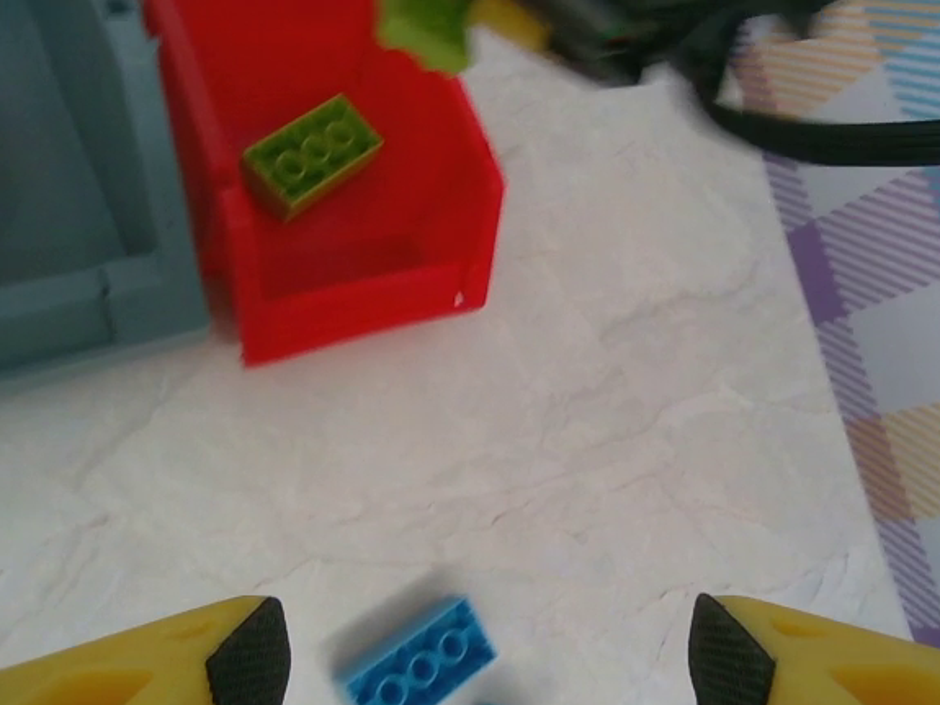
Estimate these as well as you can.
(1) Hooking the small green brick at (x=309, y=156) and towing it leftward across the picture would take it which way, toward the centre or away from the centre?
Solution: away from the centre
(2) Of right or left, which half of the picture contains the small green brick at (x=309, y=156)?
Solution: left
